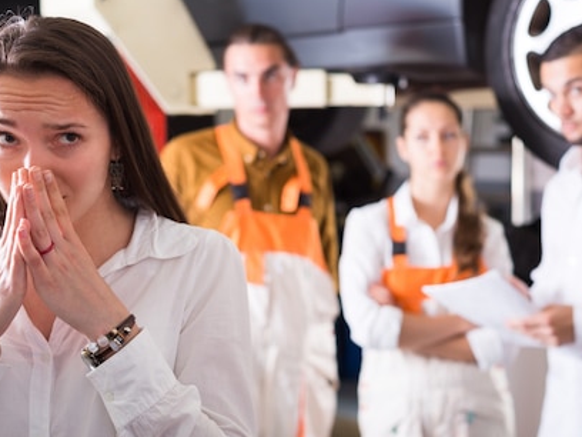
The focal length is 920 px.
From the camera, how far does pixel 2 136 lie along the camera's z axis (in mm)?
1134

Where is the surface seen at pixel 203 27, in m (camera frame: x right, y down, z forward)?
(-0.21, -0.45, 2.18)

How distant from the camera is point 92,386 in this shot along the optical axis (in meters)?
1.11

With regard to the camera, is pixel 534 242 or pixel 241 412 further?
pixel 534 242

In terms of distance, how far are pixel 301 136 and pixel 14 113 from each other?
1.01 metres

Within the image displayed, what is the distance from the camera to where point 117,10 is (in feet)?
6.78

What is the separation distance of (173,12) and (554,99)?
38.2 inches

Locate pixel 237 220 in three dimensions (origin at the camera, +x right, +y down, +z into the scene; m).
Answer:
(-0.12, 0.00, 2.03)

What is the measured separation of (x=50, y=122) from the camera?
43.4 inches

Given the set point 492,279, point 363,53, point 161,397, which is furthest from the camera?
point 363,53

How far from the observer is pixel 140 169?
1.16m

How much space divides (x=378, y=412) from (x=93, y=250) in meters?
0.91

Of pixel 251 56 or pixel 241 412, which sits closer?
pixel 241 412

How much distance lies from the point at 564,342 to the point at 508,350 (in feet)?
0.48

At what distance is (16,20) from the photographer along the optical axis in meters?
1.18

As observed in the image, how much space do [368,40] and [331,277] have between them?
1.71 feet

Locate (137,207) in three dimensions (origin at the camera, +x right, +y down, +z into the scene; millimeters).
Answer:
(-202, -14, 1217)

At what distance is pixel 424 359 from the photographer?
183cm

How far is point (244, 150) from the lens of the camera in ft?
6.68

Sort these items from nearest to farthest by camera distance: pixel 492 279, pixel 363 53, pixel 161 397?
pixel 161 397 → pixel 492 279 → pixel 363 53

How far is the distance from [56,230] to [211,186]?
100 cm

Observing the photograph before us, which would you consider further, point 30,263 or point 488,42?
point 488,42

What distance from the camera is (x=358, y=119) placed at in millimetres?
1989
